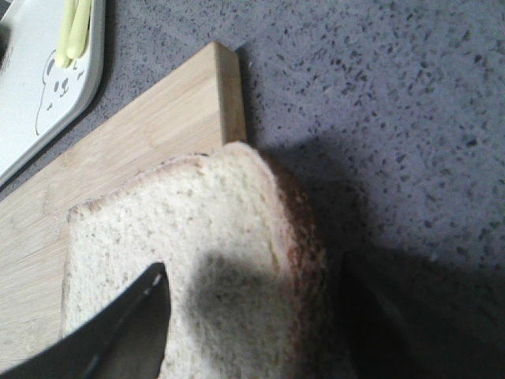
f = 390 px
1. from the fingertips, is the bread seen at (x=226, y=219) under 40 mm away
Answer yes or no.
yes
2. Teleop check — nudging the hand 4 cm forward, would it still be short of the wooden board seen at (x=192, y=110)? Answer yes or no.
yes
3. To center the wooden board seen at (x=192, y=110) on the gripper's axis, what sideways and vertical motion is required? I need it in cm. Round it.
left by 3, up by 4
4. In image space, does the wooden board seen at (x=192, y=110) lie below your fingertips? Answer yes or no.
no
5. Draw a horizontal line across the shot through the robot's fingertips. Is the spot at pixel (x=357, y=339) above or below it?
below
